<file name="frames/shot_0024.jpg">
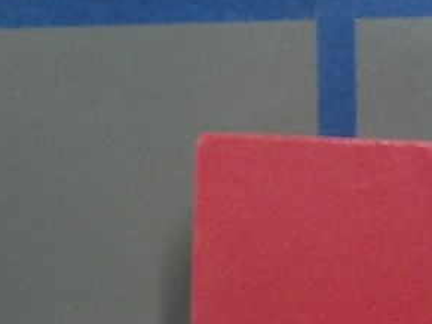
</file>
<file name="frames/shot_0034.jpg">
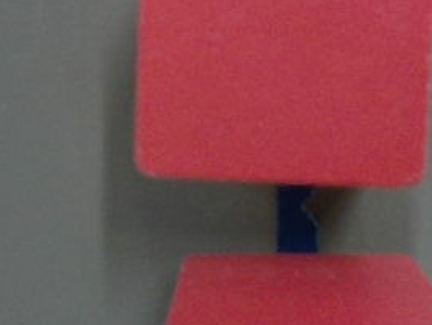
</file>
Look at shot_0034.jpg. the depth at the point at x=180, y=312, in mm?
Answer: around 137 mm
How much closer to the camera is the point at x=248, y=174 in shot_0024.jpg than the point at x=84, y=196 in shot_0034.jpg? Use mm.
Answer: 58 mm
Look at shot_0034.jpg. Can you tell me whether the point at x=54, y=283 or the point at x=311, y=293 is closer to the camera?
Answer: the point at x=311, y=293
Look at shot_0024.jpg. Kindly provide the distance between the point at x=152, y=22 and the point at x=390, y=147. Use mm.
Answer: around 84 mm
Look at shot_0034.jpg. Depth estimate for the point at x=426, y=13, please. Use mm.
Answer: around 125 mm
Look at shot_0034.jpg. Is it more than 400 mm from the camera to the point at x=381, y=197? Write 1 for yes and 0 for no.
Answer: 0
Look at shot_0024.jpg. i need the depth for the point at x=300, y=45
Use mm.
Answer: around 179 mm
